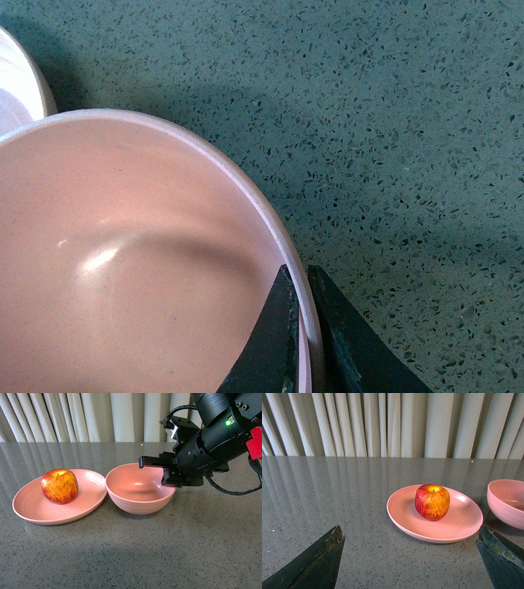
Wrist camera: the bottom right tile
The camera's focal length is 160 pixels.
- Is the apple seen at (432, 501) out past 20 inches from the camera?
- nope
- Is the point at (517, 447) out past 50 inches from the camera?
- nope
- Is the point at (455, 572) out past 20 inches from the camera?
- nope
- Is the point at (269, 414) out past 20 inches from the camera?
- yep
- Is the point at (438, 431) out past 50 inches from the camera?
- nope
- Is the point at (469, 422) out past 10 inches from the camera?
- yep
